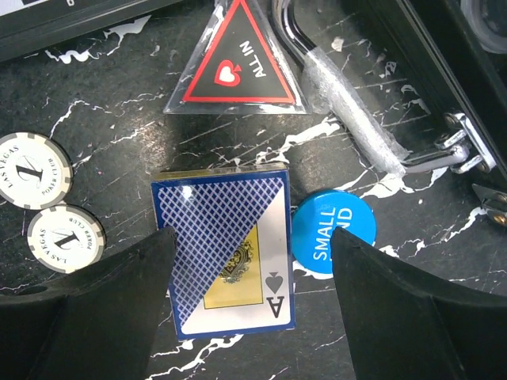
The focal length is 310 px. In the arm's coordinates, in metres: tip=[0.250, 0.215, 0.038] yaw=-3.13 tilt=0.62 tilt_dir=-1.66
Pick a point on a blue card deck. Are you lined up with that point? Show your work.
Blue card deck: at (230, 249)
Spot straight below the gripper: (250, 230)
Offset right in the picture ≈ -0.010 m
Offset up in the picture ≈ -0.010 m
Picture right, in the arm's axes = (cos(yaw), sin(yaw)) = (cos(-3.13), sin(-3.13)) = (-1.000, -0.012)
Picture up, in the arm's axes = (-sin(yaw), cos(yaw)) = (0.012, -1.000)
Move = offset right · picture right + offset up · picture up = -0.010 · (-1.000, -0.012) + (-0.010) · (0.012, -1.000) = (0.010, 0.010) m
Target = tip + move = (0.250, 0.215) + (0.010, 0.010) = (0.260, 0.225) m
Distance to move = √(0.010² + 0.010²) = 0.014 m
Lined up (within 0.02 m)? 0.014 < 0.02, so yes
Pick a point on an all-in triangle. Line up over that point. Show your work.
All-in triangle: at (240, 63)
Spot straight below the gripper: (250, 230)
Offset right in the picture ≈ -0.004 m
Offset up in the picture ≈ 0.079 m
Picture right, in the arm's axes = (cos(yaw), sin(yaw)) = (cos(-3.13), sin(-3.13)) = (-1.000, -0.012)
Picture up, in the arm's axes = (-sin(yaw), cos(yaw)) = (0.012, -1.000)
Move = offset right · picture right + offset up · picture up = -0.004 · (-1.000, -0.012) + 0.079 · (0.012, -1.000) = (0.005, -0.079) m
Target = tip + move = (0.250, 0.215) + (0.005, -0.079) = (0.255, 0.136) m
Distance to move = √(0.005² + (-0.079)²) = 0.079 m
Lined up already (within 0.02 m)? 0.079 ≥ 0.02, so no
